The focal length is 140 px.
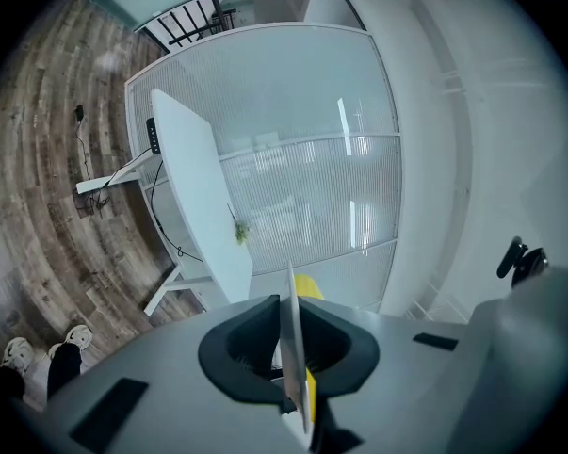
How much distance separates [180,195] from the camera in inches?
17.51

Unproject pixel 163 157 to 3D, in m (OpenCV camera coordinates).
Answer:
(-0.409, -0.237, 0.371)

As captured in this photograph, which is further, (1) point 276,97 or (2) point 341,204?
(2) point 341,204

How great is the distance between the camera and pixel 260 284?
1.398 meters

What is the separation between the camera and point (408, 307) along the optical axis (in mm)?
2132

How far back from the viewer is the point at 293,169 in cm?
102.4

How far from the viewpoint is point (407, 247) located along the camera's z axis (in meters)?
1.445

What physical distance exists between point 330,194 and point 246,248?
0.835m

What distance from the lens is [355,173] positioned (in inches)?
42.42

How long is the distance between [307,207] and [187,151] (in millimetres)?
902

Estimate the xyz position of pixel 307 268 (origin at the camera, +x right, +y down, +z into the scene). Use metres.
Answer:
(0.237, 0.423, 1.385)

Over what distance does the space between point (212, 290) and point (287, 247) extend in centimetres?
97.1

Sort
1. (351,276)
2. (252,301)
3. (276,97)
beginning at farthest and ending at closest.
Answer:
1. (351,276)
2. (276,97)
3. (252,301)

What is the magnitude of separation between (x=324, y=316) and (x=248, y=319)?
0.043m

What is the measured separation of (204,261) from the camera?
1.785 ft

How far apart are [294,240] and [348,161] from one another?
0.809 m

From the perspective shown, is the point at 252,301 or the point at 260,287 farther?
the point at 260,287

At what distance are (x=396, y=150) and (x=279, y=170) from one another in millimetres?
1103

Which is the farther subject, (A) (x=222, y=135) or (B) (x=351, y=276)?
(B) (x=351, y=276)

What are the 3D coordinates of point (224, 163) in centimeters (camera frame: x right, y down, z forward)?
(-43.6, -46.9, 95.4)

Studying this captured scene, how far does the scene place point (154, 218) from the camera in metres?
1.018

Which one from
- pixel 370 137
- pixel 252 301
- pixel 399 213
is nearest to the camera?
pixel 252 301

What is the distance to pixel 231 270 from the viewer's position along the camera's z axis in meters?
0.775
